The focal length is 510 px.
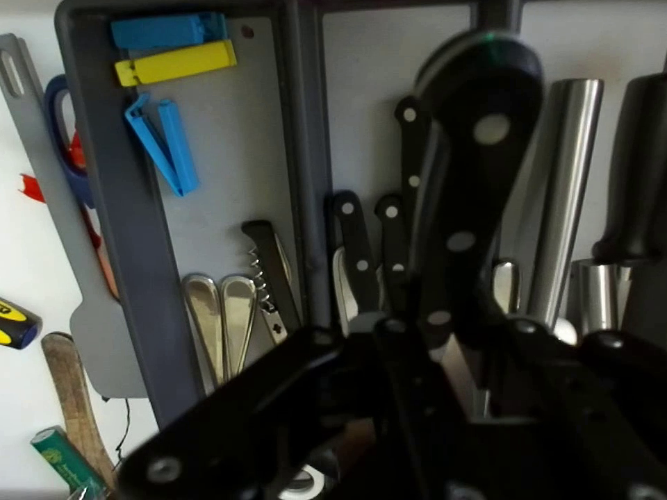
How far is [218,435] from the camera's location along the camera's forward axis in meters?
0.089

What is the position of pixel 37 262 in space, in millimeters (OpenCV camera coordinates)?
(-210, 9, 363)

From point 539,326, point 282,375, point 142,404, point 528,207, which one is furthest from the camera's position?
point 142,404

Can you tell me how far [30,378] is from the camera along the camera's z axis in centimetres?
41.0

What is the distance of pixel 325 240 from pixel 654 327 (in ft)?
0.714

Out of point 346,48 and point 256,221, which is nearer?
point 346,48

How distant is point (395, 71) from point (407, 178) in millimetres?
61

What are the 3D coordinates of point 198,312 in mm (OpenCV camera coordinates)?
(-95, 44, 360)

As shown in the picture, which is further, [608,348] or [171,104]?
[171,104]

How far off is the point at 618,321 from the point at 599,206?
76 millimetres

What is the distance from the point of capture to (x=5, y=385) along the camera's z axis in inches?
16.33

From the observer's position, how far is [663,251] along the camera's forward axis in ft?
1.003

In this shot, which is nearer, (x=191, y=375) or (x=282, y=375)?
(x=282, y=375)

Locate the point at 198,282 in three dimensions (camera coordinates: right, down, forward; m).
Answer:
(-0.093, 0.023, 0.349)

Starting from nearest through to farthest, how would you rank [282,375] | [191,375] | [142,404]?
[282,375] → [191,375] → [142,404]

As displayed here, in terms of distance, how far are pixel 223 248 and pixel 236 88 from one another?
105mm

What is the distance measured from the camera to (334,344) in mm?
119

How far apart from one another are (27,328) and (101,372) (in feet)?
0.199

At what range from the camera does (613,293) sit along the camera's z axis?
1.061ft

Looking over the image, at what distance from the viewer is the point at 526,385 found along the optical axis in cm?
10.5

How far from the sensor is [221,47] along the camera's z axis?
10.86 inches

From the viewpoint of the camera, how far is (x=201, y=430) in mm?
91

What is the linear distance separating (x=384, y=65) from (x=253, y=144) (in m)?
0.089
